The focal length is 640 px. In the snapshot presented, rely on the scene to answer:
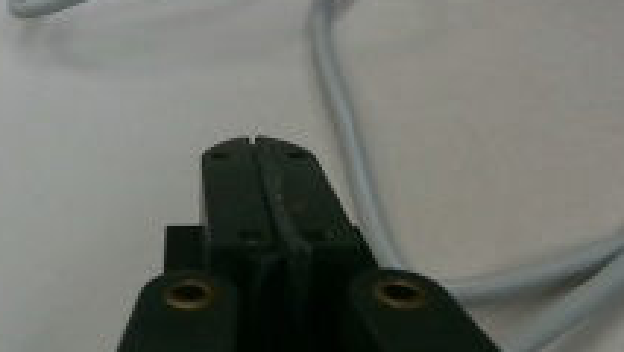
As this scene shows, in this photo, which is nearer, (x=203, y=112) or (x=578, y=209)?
(x=578, y=209)

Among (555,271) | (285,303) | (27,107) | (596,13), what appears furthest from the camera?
(596,13)

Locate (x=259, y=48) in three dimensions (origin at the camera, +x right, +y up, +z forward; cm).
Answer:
(-2.3, 5.4, 27.0)

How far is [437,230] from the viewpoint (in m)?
0.220

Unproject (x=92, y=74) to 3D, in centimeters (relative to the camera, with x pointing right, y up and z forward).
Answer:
(-9.5, 4.4, 26.2)

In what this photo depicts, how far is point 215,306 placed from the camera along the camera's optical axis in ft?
0.229

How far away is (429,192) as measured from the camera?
0.749 ft

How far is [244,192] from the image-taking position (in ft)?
0.312

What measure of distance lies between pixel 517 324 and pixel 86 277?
0.446 ft

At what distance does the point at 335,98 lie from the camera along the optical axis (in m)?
0.247

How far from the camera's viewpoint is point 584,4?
281 mm

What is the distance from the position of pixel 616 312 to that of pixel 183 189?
14.1 centimetres

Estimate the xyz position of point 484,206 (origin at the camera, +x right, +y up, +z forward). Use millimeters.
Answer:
(56, -10, 225)

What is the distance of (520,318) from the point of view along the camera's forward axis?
20.3 cm

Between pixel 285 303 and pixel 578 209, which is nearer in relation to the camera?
pixel 285 303

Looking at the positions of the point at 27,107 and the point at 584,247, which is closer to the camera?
the point at 584,247

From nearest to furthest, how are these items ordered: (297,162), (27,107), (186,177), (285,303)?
(285,303)
(297,162)
(186,177)
(27,107)

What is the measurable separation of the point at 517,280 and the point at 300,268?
142 mm

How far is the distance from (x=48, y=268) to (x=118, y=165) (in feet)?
0.154

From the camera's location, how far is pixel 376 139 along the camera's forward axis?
242 millimetres

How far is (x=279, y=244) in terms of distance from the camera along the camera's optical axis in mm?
84

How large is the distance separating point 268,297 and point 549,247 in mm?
157

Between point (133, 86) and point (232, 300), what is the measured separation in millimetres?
205
